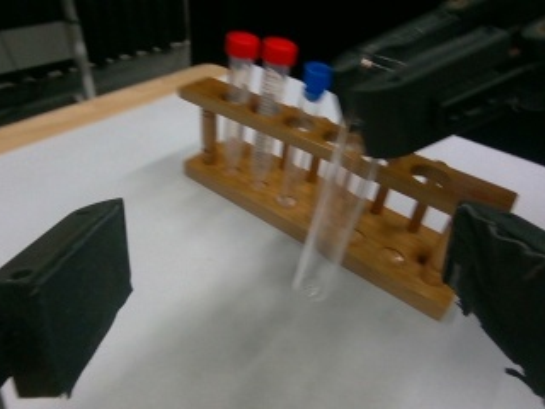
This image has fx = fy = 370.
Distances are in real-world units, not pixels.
how far between the point at (414, 316) and the point at (254, 322)
A rough figure will do. Don't use digits. Answer: ten centimetres
what is distance of the point at (62, 215) to the camera
A rough figure will do. Don't use digits. Answer: twenty-nine centimetres
Measured from the camera, is the point at (213, 367) farther than the point at (385, 314)? Return a boolean. Answer: false
How far into the scene is the point at (254, 322), counting from the camera? A rough figure will do. Don't use digits. Answer: twenty-three centimetres
Is the point at (532, 309) nearer to the camera than the point at (414, 316), or the other way round? Answer: the point at (532, 309)
